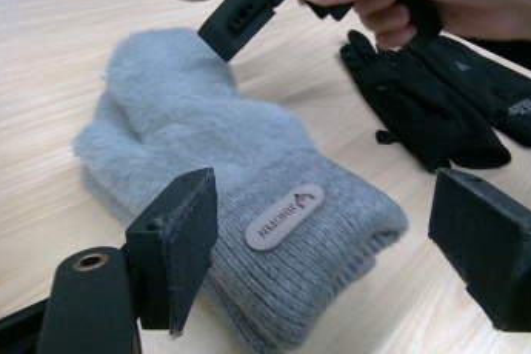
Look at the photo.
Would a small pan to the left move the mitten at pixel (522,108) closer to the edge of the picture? yes
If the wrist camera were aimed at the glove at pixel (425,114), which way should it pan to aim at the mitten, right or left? right
